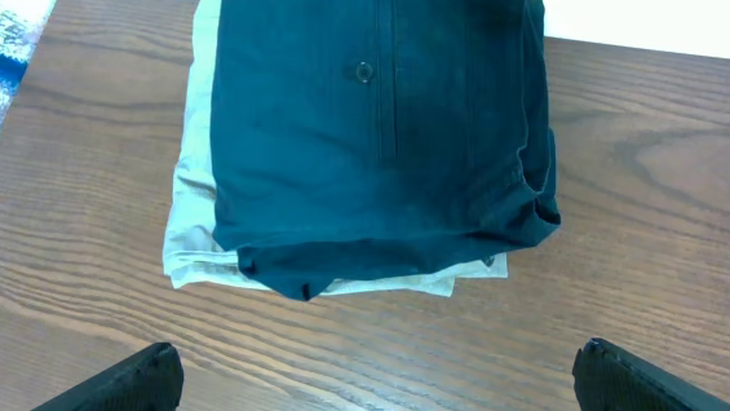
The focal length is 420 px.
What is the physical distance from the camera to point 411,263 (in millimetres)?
298

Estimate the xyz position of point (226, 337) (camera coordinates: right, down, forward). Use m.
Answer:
(-0.117, 0.113, 0.356)

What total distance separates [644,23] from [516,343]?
0.989 feet

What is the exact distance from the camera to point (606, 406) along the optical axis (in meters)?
0.081

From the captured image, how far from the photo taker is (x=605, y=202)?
1.096 feet

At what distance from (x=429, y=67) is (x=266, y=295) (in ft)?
0.741

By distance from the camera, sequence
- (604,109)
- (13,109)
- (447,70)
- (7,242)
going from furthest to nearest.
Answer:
(13,109)
(7,242)
(604,109)
(447,70)

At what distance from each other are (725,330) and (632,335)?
0.066m

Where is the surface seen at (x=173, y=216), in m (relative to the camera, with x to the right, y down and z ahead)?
(-0.158, 0.009, 0.351)

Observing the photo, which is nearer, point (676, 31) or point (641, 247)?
point (641, 247)

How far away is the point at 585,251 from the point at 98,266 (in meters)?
0.428

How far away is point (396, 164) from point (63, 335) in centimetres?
33.9

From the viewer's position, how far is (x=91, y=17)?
1.546 ft

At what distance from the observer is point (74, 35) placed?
1.535 feet

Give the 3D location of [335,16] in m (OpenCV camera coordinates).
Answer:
(-0.021, -0.135, 0.302)

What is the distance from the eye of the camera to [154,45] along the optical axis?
1.466ft

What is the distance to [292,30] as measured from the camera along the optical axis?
0.998 ft

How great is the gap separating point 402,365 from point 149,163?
0.303 meters

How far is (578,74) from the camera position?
1.196ft

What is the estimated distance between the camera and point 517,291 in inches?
12.91

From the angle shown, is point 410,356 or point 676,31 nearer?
point 410,356

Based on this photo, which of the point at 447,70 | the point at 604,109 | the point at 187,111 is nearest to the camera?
the point at 447,70

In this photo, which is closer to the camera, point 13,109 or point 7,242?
point 7,242
